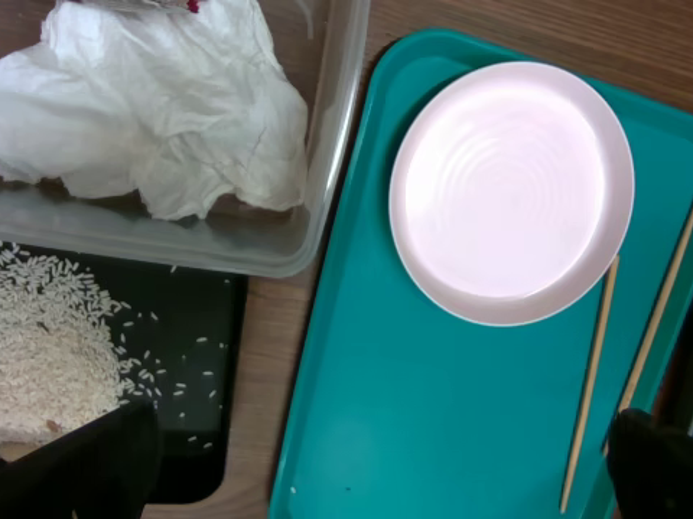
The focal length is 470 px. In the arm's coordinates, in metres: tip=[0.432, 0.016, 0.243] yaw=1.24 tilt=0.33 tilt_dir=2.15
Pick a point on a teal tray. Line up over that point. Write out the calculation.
Teal tray: pixel (435, 410)
Where the gripper would land: (313, 242)
Error right in the picture ~ 0.094 m
Error up in the picture ~ -0.140 m
Picture right, in the arm's axes = (cos(yaw), sin(yaw)) = (cos(1.24), sin(1.24)) = (0.325, 0.946)
Picture up, in the arm's axes = (-sin(yaw), cos(yaw)) = (-0.946, 0.325)
Move = error right * picture right + error up * picture up = 0.094 * (0.325, 0.946) + (-0.140) * (-0.946, 0.325) = (0.163, 0.043) m
Goal = tip + move = (0.432, 0.016) + (0.163, 0.043) = (0.595, 0.059) m
Length of the move = sqrt(0.163**2 + 0.043**2) = 0.169 m
Lined up before moving (within 0.02 m)? 0.169 >= 0.02, so no
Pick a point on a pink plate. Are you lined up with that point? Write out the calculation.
Pink plate: pixel (511, 189)
Where the gripper would land: (313, 242)
Error right in the picture ~ 0.144 m
Error up in the picture ~ 0.037 m
Picture right, in the arm's axes = (cos(yaw), sin(yaw)) = (cos(1.24), sin(1.24)) = (0.325, 0.946)
Picture up, in the arm's axes = (-sin(yaw), cos(yaw)) = (-0.946, 0.325)
Move = error right * picture right + error up * picture up = 0.144 * (0.325, 0.946) + 0.037 * (-0.946, 0.325) = (0.012, 0.148) m
Goal = tip + move = (0.432, 0.016) + (0.012, 0.148) = (0.444, 0.164) m
Length of the move = sqrt(0.012**2 + 0.148**2) = 0.148 m
Lined up (within 0.02 m)? 0.148 >= 0.02, so no
